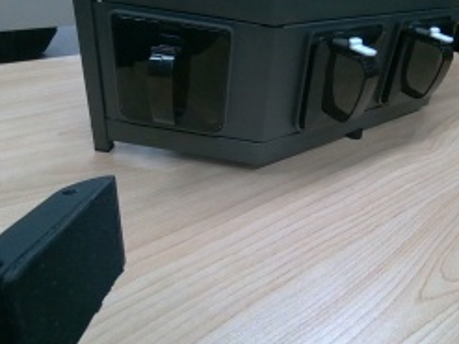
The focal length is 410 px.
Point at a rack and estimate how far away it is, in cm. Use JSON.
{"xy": [259, 45], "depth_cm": 31.2}
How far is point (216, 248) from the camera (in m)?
0.294
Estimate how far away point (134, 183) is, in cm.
34.8
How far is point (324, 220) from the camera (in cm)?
33.4
